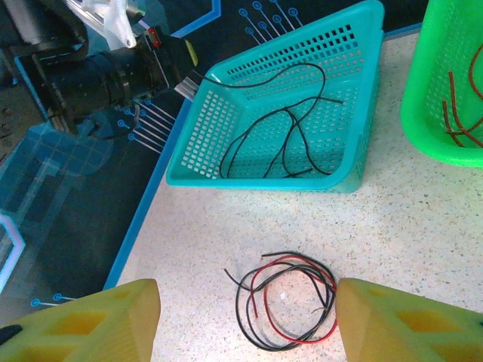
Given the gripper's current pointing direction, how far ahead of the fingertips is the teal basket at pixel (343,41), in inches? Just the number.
15.9

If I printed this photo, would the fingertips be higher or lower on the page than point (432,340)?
higher

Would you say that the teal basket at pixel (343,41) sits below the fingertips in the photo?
no

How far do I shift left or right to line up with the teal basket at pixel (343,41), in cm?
14.2 to the right

